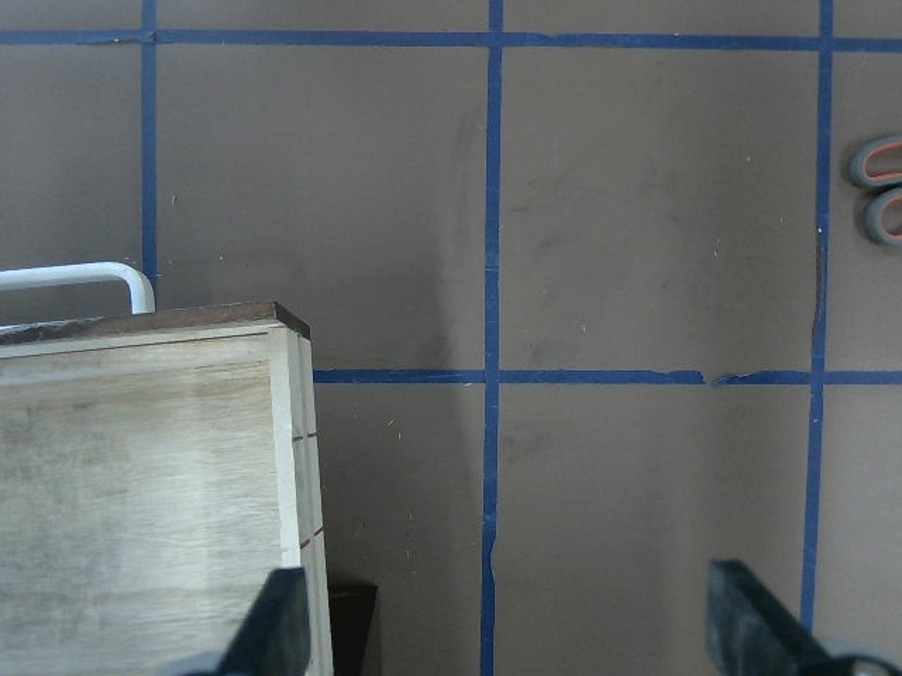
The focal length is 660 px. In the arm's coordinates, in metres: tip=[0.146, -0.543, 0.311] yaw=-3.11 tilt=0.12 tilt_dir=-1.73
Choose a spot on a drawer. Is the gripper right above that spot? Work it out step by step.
Drawer: pixel (141, 465)
Spot straight below the gripper: (463, 420)
Gap right in the picture ≈ -0.182 m
Gap up in the picture ≈ -0.007 m
Picture right, in the arm's axes = (cos(yaw), sin(yaw)) = (cos(-3.11), sin(-3.11)) = (-1.000, -0.032)
Picture up, in the arm's axes = (-sin(yaw), cos(yaw)) = (0.032, -1.000)
Move = gap right · picture right + gap up · picture up = -0.182 · (-1.000, -0.032) + (-0.007) · (0.032, -1.000) = (0.182, 0.013) m
New position = tip + move = (0.146, -0.543) + (0.182, 0.013) = (0.328, -0.530) m
Length of the move = √(0.182² + 0.013²) = 0.182 m
Lined up (within 0.02 m)? 0.182 ≥ 0.02, so no
